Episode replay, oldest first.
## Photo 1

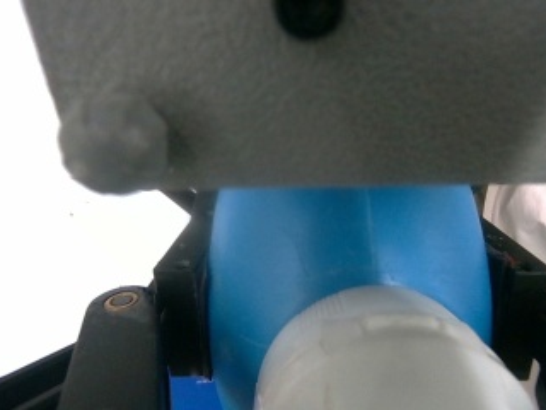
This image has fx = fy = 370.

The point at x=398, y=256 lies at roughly 7.1 centimeters from the camera.
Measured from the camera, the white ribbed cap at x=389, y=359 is 5.3 centimeters away.
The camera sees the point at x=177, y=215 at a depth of 32.7 centimeters.
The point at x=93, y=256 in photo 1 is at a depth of 33.2 centimeters.
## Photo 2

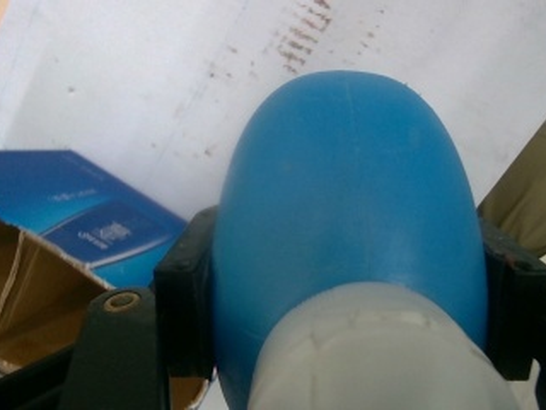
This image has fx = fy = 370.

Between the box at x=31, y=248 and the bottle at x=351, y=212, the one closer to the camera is the bottle.
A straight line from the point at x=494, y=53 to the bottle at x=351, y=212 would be 35.1 centimeters long.
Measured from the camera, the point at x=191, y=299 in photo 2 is 7.6 centimeters away.
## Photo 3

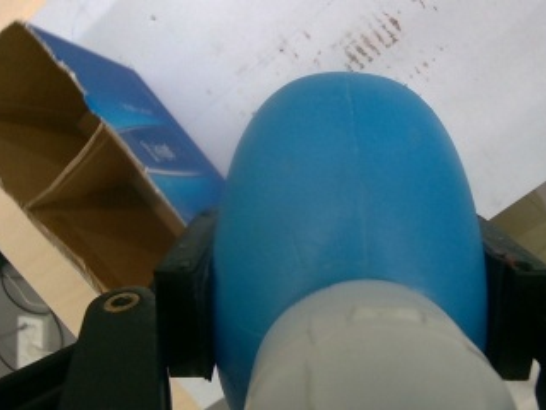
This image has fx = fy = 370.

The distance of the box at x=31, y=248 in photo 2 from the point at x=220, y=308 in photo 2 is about 23.4 centimeters.
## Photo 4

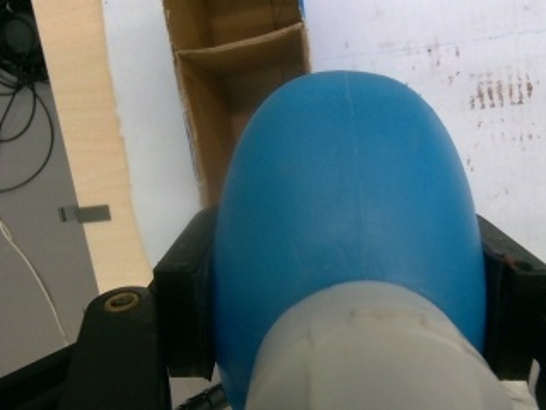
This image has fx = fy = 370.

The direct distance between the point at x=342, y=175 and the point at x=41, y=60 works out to 128.9 centimeters.
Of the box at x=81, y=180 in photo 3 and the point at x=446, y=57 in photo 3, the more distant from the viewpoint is the point at x=446, y=57 in photo 3.
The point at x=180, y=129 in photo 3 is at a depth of 43.1 centimeters.
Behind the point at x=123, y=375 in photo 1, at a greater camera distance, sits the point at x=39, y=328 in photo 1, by 28.7 centimeters.
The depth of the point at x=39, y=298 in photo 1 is 33.8 centimeters.
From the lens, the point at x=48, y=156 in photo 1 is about 31.8 centimeters away.
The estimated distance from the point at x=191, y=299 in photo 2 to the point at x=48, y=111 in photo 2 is 41.0 centimeters.
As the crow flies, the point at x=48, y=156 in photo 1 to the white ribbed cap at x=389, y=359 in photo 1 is 34.0 centimeters.
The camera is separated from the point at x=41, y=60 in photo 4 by 109.8 centimeters.
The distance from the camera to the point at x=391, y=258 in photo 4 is 7.1 centimeters.
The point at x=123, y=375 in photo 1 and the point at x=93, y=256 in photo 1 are 30.8 centimeters apart.
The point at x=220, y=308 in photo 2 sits 7.9 centimeters from the camera.
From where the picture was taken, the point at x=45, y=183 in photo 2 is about 31.2 centimeters away.
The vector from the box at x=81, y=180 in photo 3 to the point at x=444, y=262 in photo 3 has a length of 32.9 centimeters.
